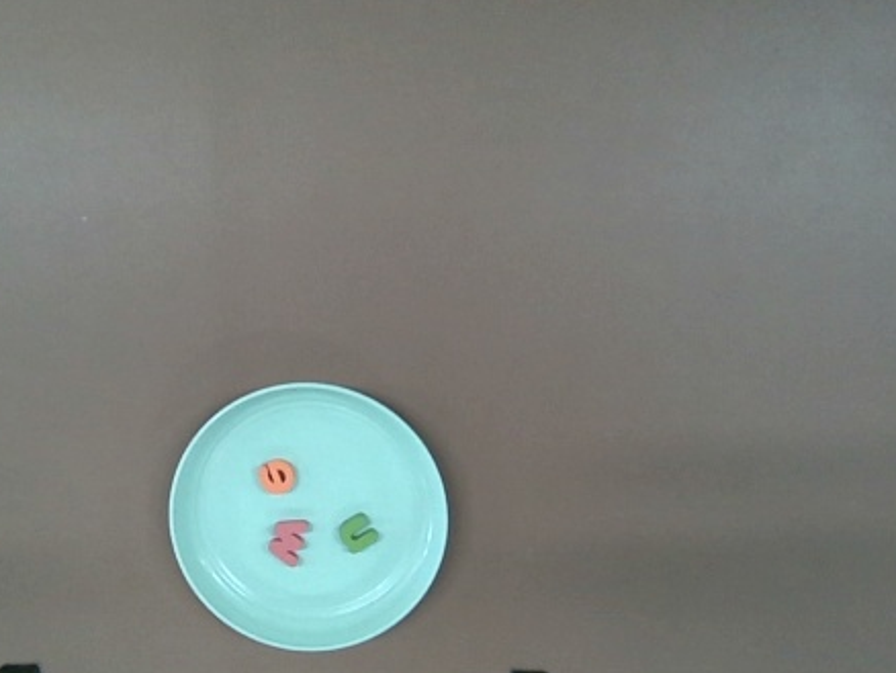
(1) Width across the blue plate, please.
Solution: roughly 19.7 centimeters
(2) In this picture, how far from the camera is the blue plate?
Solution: roughly 58.9 centimeters
